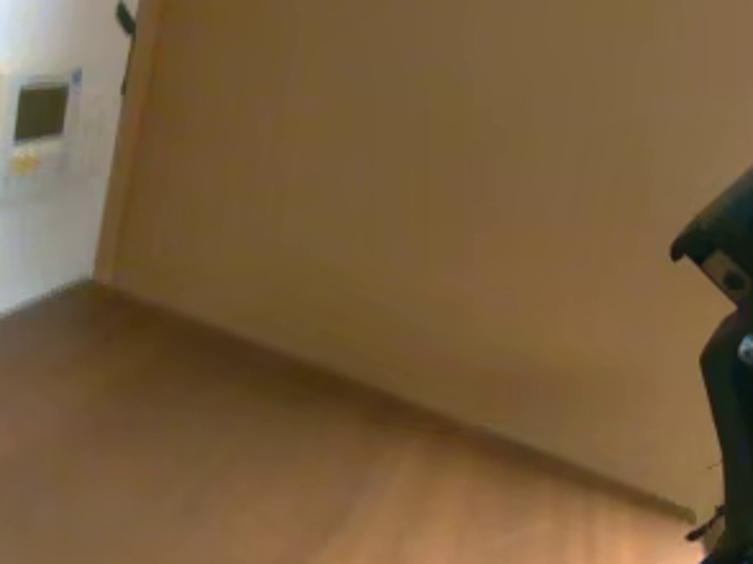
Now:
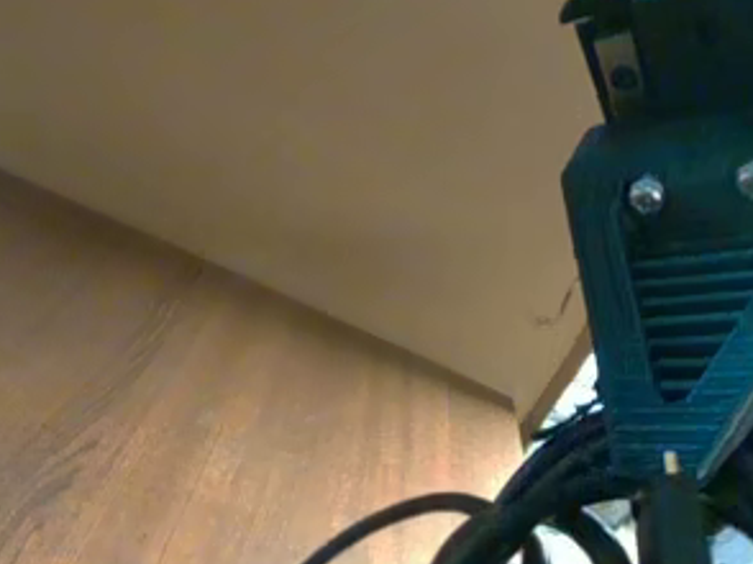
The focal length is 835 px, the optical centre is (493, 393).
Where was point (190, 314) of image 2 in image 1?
[390, 450]
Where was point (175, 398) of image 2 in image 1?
[382, 529]
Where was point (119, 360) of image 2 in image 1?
[333, 497]
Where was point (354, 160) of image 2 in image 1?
[527, 299]
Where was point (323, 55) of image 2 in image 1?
[495, 211]
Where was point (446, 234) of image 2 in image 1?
[617, 358]
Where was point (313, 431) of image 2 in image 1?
[505, 554]
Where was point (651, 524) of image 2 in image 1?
moved
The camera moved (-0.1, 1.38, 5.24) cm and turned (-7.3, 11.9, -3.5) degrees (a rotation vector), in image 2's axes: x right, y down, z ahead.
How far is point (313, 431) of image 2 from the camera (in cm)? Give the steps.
Same point in image 1: (505, 554)
Lens distortion: small
With the camera's turn undone = (505, 554) rotated by (7.3, -11.9, 3.5) degrees = (324, 443)
Disparity in y = 443 - 431 = 12 px
Pixels from centre = 443 - 393 = 50 px
Depth = (focal length * move down - pixels from centre * move ahead) / disparity = (835 * 1.38 - 50 * 5.24) / 12 = (1152.3 - 262) / 12 = 890.3 / 12 = 74.2 cm
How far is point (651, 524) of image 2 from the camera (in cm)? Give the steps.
Same point in image 1: it moved, so can't triangulate
Depth by eye: about 12.7 cm
